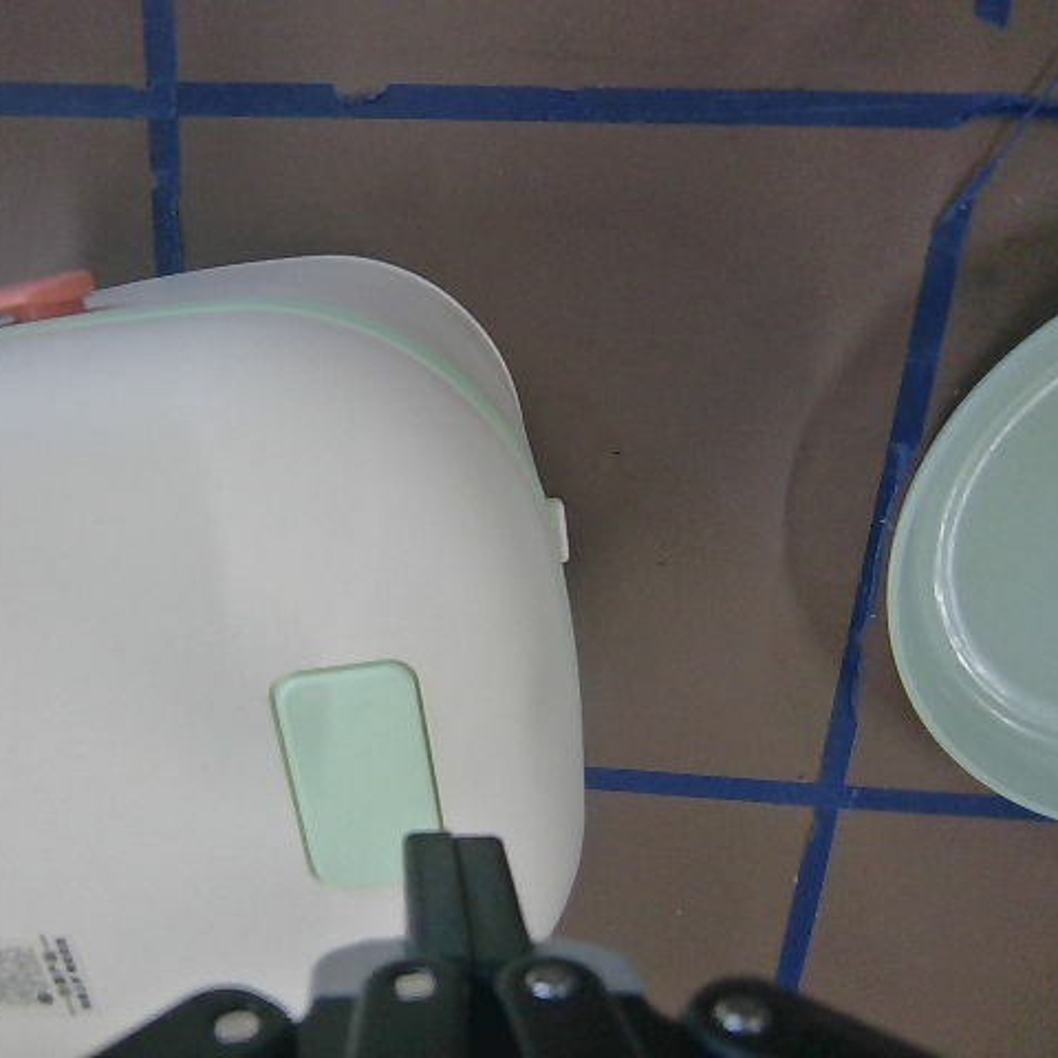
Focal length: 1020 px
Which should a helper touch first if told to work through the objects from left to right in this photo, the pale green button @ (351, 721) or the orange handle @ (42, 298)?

The orange handle.

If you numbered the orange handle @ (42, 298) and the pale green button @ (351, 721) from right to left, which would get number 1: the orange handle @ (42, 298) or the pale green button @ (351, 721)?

The pale green button.

